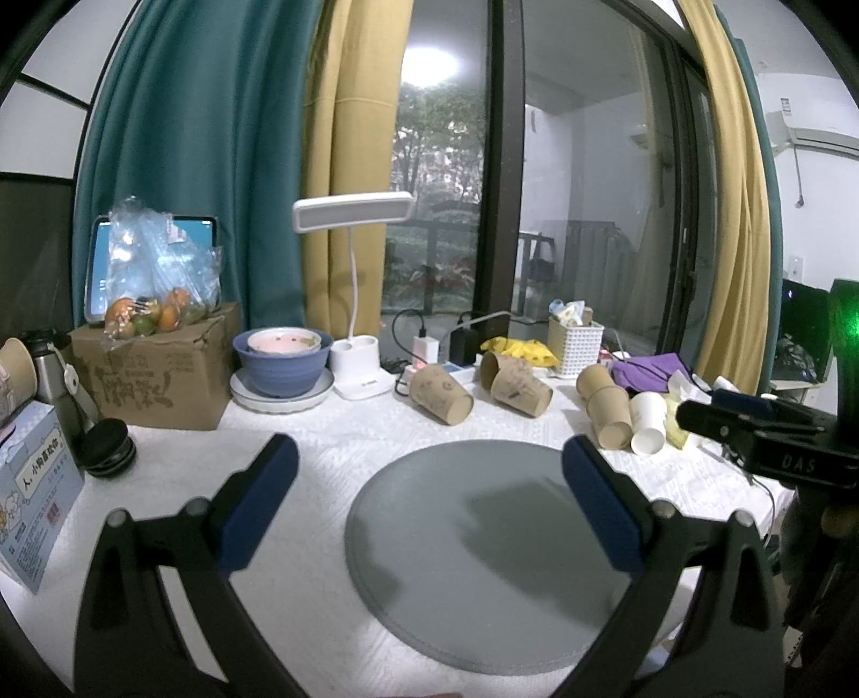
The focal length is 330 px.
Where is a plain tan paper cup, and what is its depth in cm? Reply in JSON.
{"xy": [517, 389], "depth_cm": 51.0}
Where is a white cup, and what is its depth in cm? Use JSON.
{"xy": [648, 411], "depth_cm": 40.1}
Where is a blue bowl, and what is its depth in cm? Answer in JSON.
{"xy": [275, 376], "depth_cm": 44.3}
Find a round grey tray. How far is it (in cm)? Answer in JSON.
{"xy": [475, 555], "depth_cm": 24.8}
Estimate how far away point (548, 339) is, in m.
0.715
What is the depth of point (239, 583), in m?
0.182
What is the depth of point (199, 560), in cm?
4.9
